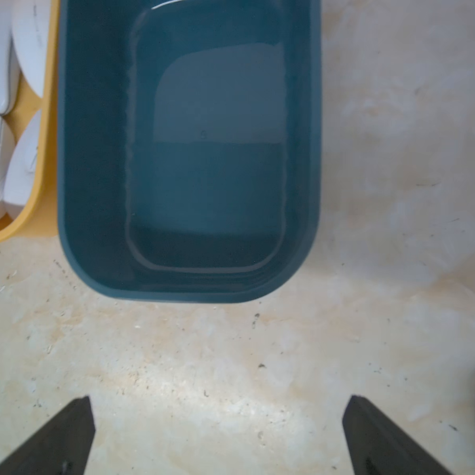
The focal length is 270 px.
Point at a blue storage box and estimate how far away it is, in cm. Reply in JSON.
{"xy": [190, 113], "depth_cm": 21.8}
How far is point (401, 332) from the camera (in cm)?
18.6
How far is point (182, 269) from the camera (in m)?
0.216
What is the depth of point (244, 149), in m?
0.209
